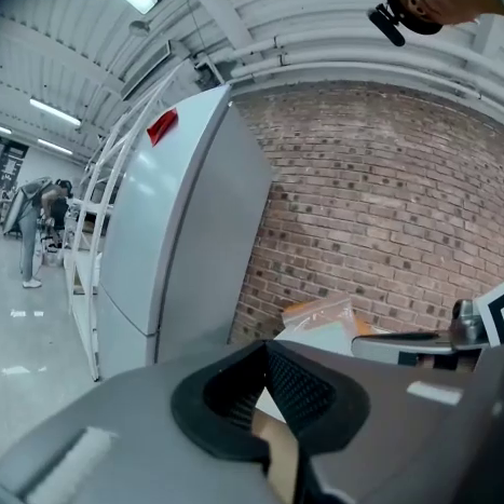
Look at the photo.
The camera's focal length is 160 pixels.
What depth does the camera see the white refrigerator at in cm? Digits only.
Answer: 44.0
